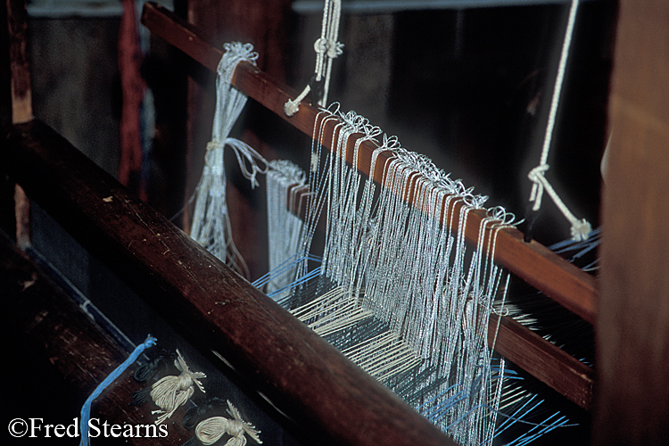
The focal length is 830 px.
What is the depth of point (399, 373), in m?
0.834
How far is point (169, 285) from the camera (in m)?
0.798
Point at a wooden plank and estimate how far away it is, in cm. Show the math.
Pixel: (542, 359)
Edge pixels: (490, 323), (591, 394)
Size in pixels = √((591 − 490)² + (394 − 323)²) = 123 px
Physical size ≈ 11.8 cm
Depth = focal length × physical size ÷ size in pixels = 830 × 11.8 ÷ 123 = 79.6 cm
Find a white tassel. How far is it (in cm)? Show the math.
Pixel: (175, 389)
Edge pixels: (155, 423), (189, 368)
Size in pixels = √((189 − 155)² + (423 − 368)²) = 65 px
Physical size ≈ 6.4 cm
Depth = focal length × physical size ÷ size in pixels = 830 × 6.4 ÷ 65 = 81.7 cm
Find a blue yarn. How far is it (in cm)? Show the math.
Pixel: (104, 385)
Edge pixels: (79, 445), (149, 334)
Size in pixels = √((149 − 79)² + (445 − 334)²) = 131 px
Physical size ≈ 13.5 cm
Depth = focal length × physical size ÷ size in pixels = 830 × 13.5 ÷ 131 = 85.5 cm
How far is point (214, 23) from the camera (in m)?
1.085
